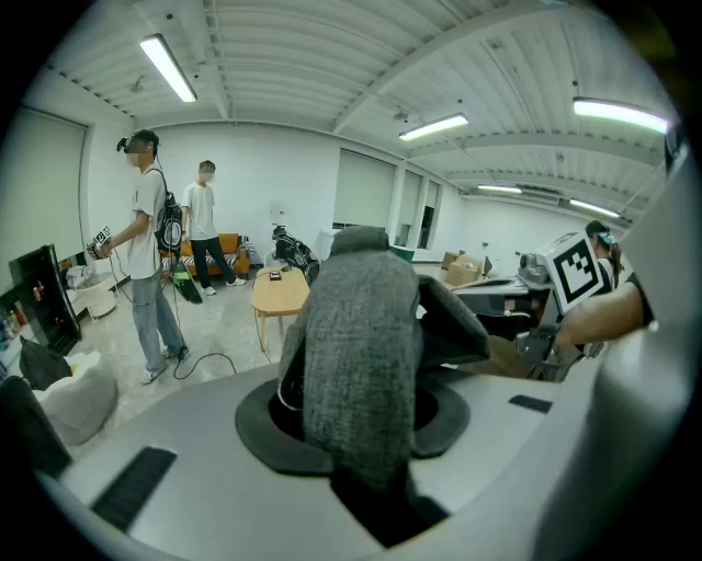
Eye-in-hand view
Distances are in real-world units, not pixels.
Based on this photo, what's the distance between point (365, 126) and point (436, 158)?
1.81m
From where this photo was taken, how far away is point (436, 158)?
3.03m
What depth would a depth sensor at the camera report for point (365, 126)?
2.32m
